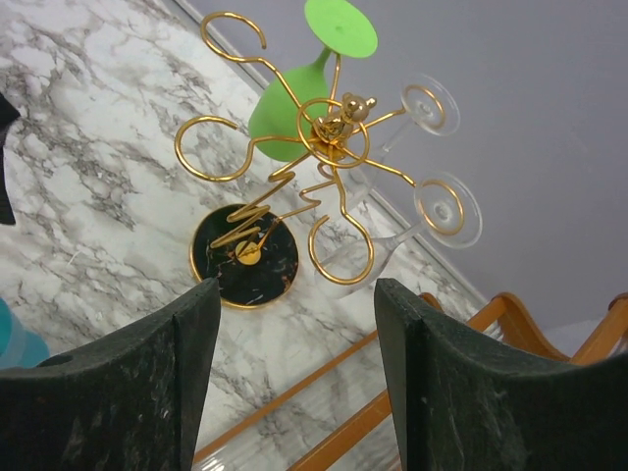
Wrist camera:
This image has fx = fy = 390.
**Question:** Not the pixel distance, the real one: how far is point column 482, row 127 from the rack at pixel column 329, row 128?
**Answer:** approx. 32.3 centimeters

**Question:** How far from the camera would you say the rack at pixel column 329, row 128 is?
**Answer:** approx. 30.6 centimeters

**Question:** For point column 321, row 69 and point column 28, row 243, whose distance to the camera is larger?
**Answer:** point column 28, row 243

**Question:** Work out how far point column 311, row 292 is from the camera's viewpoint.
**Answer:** approx. 57.9 centimeters

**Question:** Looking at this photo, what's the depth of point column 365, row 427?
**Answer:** approx. 36.9 centimeters

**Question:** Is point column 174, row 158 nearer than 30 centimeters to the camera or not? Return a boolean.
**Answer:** false

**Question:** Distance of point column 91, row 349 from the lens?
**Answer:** approx. 8.1 centimeters

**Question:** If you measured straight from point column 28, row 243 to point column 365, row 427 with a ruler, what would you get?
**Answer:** approx. 43.6 centimeters

